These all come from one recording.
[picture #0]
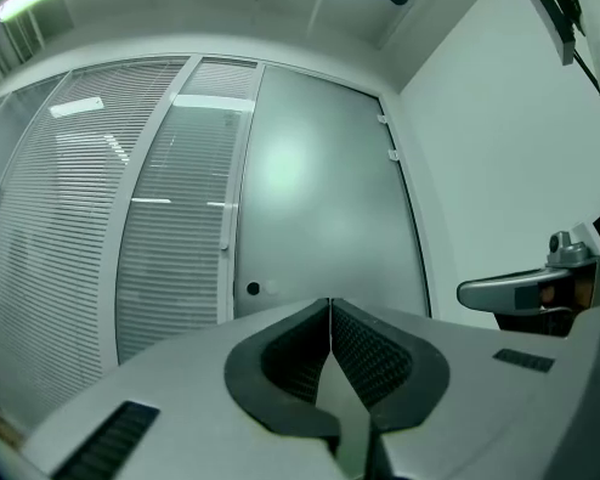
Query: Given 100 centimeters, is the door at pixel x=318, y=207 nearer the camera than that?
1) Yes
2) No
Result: 1) Yes
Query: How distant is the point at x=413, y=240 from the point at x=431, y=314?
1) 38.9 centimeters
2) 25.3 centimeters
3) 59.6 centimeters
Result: 1) 38.9 centimeters
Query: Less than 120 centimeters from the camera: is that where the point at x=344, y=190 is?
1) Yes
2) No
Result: 1) Yes
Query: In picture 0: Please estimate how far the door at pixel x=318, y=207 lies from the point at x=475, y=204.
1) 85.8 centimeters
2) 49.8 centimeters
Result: 1) 85.8 centimeters
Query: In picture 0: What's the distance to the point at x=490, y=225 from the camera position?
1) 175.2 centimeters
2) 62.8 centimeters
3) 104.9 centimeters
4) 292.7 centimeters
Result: 2) 62.8 centimeters
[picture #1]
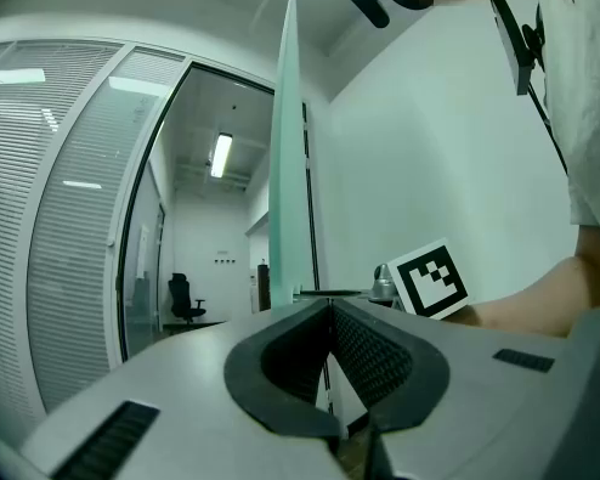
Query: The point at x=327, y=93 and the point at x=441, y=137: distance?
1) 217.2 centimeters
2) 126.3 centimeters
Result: 2) 126.3 centimeters
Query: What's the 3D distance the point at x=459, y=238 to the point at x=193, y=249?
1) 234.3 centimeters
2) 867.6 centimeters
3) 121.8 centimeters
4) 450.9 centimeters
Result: 4) 450.9 centimeters
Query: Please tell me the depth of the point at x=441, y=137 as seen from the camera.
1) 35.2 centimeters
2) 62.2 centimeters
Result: 2) 62.2 centimeters
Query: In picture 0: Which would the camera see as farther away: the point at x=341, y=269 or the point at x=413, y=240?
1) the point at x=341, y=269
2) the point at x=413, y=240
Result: 2) the point at x=413, y=240
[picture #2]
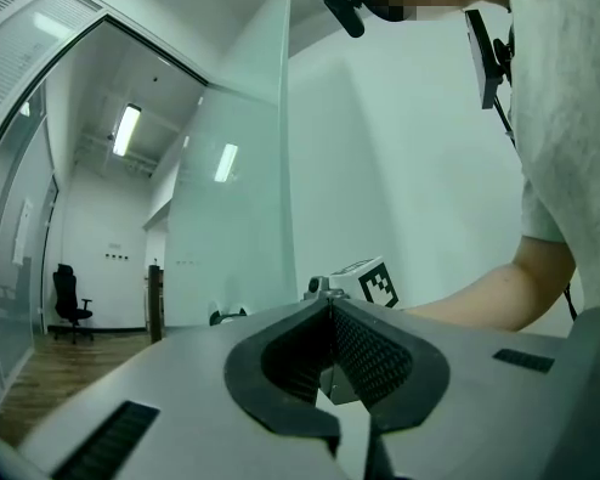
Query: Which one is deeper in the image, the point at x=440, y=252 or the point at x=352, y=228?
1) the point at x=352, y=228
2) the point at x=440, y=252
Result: 1) the point at x=352, y=228
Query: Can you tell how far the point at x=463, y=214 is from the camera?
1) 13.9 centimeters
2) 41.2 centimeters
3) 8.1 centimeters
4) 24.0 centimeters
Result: 2) 41.2 centimeters
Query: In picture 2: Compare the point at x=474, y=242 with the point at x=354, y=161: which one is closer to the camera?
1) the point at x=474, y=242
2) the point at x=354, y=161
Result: 1) the point at x=474, y=242
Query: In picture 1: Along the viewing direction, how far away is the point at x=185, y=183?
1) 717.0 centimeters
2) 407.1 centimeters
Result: 2) 407.1 centimeters
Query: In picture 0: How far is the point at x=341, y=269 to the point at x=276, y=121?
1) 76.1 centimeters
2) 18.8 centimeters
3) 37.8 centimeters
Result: 1) 76.1 centimeters
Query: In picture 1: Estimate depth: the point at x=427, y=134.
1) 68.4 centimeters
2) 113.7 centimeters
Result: 1) 68.4 centimeters
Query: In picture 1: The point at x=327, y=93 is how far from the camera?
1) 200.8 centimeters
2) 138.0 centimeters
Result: 2) 138.0 centimeters
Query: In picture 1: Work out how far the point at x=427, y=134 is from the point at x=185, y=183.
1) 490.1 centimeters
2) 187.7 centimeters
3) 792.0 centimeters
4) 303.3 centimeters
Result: 1) 490.1 centimeters
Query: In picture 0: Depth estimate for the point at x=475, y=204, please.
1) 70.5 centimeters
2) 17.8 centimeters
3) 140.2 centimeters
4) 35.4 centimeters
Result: 1) 70.5 centimeters
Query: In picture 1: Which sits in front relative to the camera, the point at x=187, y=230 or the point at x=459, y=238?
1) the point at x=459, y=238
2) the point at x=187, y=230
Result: 1) the point at x=459, y=238
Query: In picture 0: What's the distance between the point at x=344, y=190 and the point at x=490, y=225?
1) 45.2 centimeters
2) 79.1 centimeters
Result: 2) 79.1 centimeters
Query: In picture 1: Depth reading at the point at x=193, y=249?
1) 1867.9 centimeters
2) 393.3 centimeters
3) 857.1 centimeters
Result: 2) 393.3 centimeters
